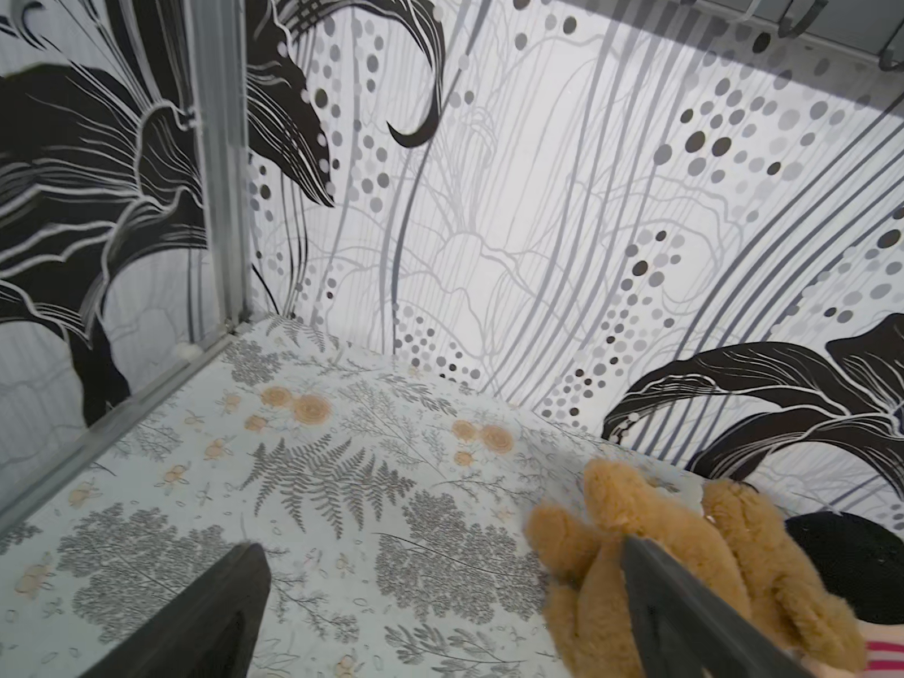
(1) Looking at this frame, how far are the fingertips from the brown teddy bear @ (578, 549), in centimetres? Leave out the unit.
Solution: 29.5
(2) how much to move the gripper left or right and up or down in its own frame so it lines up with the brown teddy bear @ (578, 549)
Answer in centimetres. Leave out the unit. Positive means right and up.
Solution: (12.5, -21.5)
